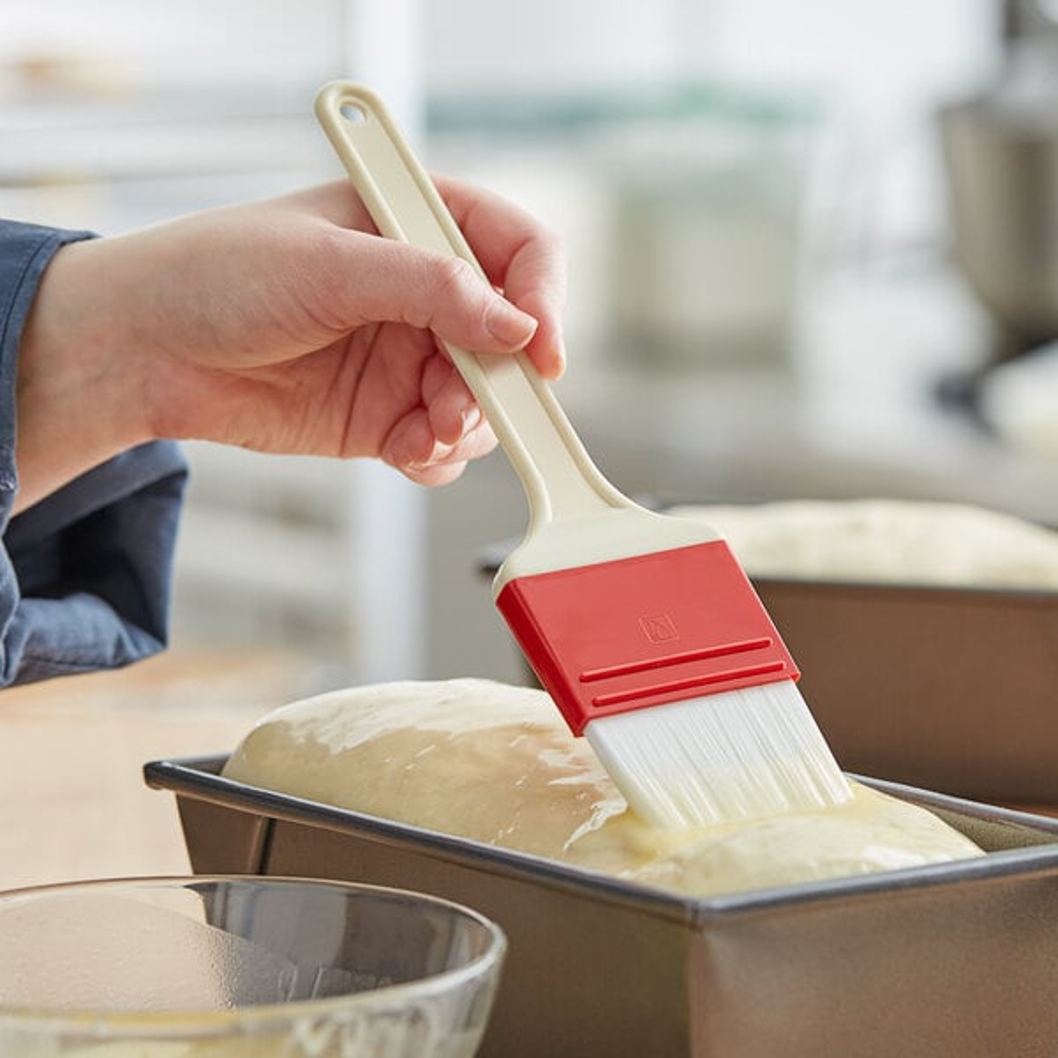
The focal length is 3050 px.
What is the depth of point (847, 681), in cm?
102.3
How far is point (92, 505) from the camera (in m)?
1.05
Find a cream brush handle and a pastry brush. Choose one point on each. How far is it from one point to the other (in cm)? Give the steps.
Cream brush handle: at (485, 374), depth: about 85.6 cm
Pastry brush: at (612, 573), depth: about 77.5 cm
Offset across the image: about 6.4 cm
Depth offset = 85.6 - 77.5 = 8.1 cm
Straight-line distance = sqrt(offset across the image^2 + depth offset^2) = sqrt(6.4^2 + 8.1^2) = 10.3 cm
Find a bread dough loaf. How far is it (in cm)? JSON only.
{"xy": [552, 790], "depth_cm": 76.4}
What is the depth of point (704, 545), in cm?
78.3
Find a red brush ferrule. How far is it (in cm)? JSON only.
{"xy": [644, 632], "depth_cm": 75.9}
